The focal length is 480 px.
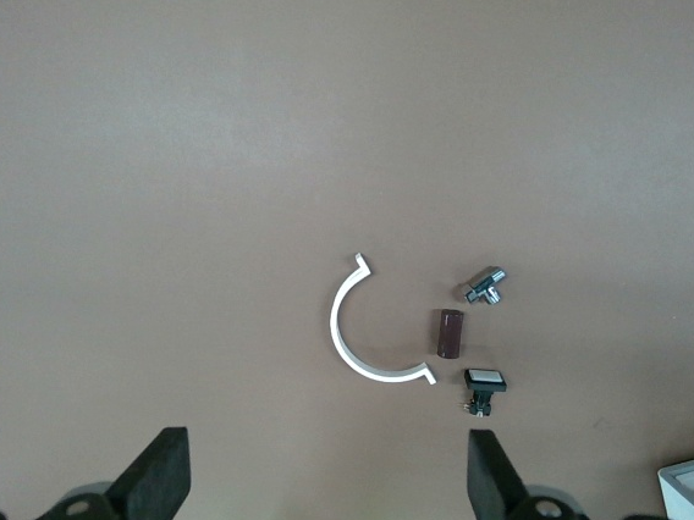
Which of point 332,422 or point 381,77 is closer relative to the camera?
point 381,77

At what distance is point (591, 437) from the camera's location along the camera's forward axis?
0.652 metres

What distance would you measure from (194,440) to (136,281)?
0.795 feet

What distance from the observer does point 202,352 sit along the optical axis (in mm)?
657

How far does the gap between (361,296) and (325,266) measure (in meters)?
0.062

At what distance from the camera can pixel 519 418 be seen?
0.652m

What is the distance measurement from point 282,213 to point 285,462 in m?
0.358

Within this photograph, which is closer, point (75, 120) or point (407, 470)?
point (75, 120)

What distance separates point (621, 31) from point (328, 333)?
1.736ft

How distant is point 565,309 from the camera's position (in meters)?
0.627

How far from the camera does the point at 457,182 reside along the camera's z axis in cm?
61.0

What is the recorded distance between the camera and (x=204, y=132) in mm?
615

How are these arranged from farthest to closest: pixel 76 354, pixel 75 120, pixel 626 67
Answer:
1. pixel 76 354
2. pixel 75 120
3. pixel 626 67

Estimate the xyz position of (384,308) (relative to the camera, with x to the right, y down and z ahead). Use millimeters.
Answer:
(51, 65, 637)

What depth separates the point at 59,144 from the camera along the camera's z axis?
62.4 centimetres

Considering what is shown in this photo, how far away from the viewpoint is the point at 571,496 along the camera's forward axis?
0.666 metres

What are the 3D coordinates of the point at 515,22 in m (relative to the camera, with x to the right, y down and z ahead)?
(0.205, -0.290, 0.580)

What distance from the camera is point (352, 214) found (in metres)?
0.621

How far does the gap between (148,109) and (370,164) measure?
292 mm

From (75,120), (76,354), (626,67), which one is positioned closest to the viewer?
(626,67)

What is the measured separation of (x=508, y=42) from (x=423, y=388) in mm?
462

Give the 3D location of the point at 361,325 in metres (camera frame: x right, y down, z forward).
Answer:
(0.020, 0.089, 0.642)
